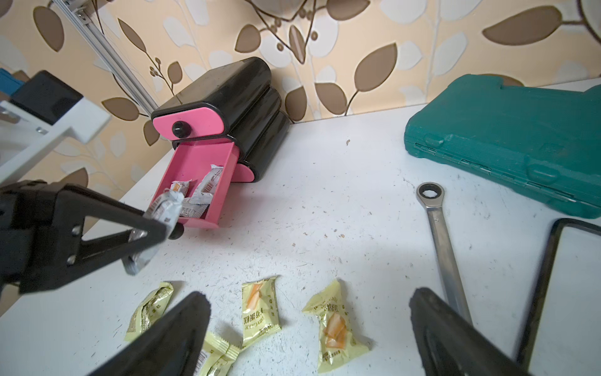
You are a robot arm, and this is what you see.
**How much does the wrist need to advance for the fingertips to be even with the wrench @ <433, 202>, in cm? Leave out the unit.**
19.7

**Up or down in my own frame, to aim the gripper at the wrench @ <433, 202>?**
down

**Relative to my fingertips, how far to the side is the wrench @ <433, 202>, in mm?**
181 to the right

